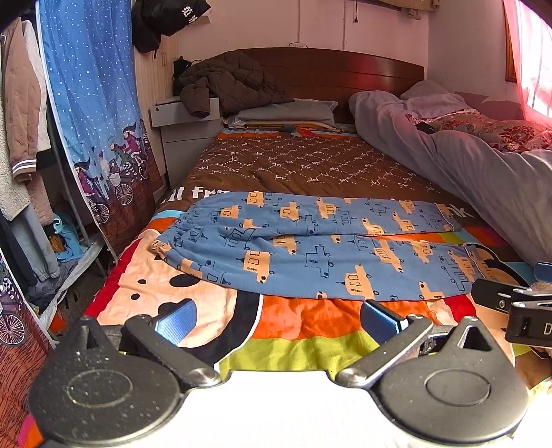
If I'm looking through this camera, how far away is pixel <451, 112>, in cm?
105.2 cm

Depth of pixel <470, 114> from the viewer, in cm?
89.0 cm

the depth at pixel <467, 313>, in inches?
12.7 in

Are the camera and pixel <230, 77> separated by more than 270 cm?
No

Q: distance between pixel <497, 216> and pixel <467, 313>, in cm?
35.5 cm

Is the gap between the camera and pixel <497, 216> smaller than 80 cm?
Yes

